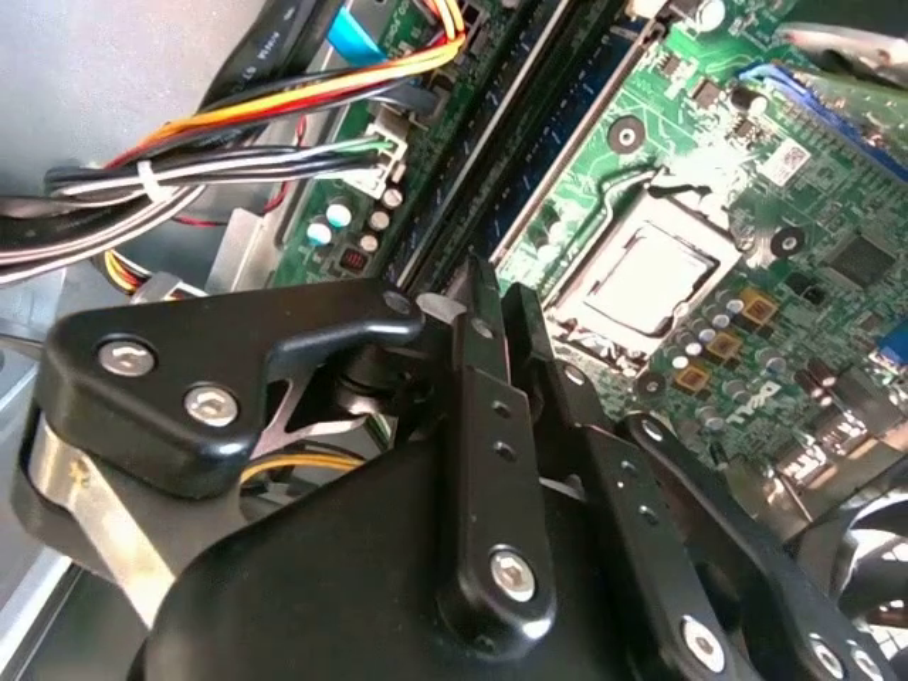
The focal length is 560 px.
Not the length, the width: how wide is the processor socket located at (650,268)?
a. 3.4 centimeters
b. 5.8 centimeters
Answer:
b
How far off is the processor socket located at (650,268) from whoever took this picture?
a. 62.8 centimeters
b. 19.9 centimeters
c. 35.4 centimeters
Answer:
b
